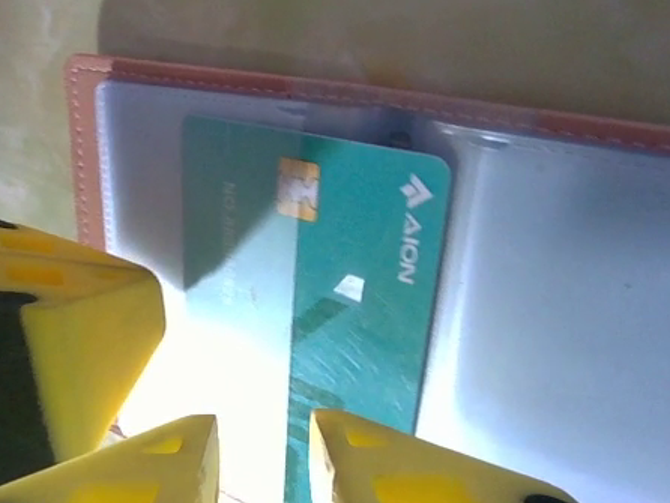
Q1. The card holder at pixel (577, 356) lands on which side, right or left, if the image is flipped side-to-side?
A1. left

Q2. To move the card holder at pixel (577, 356) farther from the middle of the picture, which way would it have to go, right or left?
A2. right

